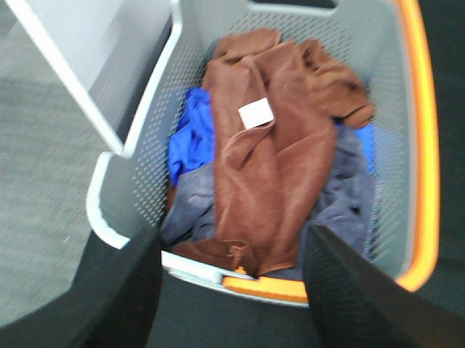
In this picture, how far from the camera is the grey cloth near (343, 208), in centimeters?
It's 37.5 cm away.
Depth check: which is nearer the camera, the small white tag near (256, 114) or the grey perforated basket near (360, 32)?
The small white tag is nearer the lens.
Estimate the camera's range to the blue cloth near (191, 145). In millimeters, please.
About 445 mm from the camera.
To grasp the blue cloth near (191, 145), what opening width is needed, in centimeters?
5.3 cm wide.
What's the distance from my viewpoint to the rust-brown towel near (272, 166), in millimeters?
Close to 396 mm.
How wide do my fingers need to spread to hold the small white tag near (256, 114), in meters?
0.035 m, roughly.
